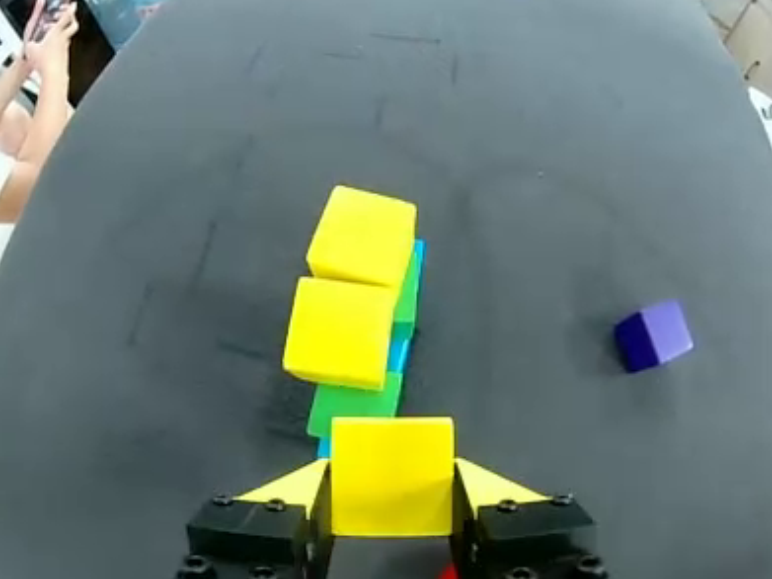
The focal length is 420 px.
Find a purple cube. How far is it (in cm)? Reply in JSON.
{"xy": [654, 336], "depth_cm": 18.4}
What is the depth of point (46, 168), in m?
0.26
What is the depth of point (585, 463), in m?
0.20
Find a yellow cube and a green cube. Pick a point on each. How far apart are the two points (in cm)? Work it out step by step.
Yellow cube: pixel (391, 461), depth ≈ 9.9 cm
Green cube: pixel (334, 402), depth ≈ 14.8 cm
Difference in the image plane ≈ 2.1 cm
Depth difference = 14.8 - 9.9 = 4.9 cm
Total distance = sqrt(difference in the image plane^2 + depth difference^2) = sqrt(2.1^2 + 4.9^2) = 5.3 cm
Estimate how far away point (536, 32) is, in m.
0.30
